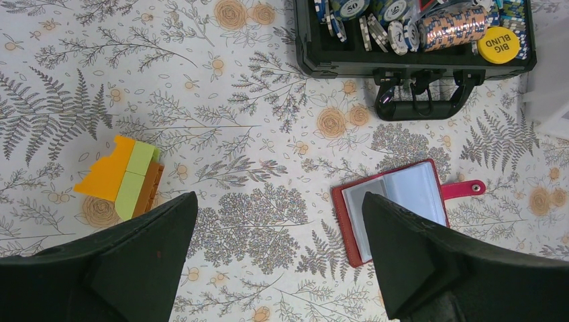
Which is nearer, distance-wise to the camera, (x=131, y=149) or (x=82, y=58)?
(x=131, y=149)

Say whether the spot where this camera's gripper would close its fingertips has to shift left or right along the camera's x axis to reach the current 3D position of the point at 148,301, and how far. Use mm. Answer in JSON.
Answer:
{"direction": "left", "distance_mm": 44}

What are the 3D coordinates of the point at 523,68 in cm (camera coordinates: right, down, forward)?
(32.0, -13.0, 38.5)

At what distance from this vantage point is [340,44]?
337mm

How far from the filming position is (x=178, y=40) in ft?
1.090

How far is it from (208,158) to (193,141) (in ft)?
0.085

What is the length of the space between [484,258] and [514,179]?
1.590ft

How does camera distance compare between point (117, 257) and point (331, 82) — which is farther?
point (331, 82)

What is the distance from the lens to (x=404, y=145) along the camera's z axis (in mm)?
395

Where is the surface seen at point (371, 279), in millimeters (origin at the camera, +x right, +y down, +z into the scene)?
(111, 150, 373)

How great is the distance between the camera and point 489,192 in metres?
0.426

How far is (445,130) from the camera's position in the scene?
1.355ft

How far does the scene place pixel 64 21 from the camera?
30.6 cm

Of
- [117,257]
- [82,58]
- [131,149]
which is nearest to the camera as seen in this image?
[117,257]

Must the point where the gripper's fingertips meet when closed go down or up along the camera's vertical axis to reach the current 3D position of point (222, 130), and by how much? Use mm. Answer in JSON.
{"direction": "up", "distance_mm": 58}

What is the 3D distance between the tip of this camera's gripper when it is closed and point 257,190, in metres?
0.198

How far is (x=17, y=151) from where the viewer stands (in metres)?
0.289

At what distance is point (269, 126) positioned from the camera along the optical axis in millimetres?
352

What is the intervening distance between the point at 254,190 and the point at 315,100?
0.452 ft

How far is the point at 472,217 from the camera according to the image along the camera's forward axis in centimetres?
41.6

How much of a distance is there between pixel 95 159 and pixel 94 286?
0.939 feet

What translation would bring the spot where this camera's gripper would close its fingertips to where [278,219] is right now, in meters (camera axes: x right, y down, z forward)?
(-0.006, 0.048, 0.199)

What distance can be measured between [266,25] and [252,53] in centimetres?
4.1

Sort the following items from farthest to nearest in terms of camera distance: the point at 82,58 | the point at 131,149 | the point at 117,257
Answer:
the point at 82,58
the point at 131,149
the point at 117,257

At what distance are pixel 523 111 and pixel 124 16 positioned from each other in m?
0.578

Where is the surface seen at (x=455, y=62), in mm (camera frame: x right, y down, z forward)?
(213, -127, 358)
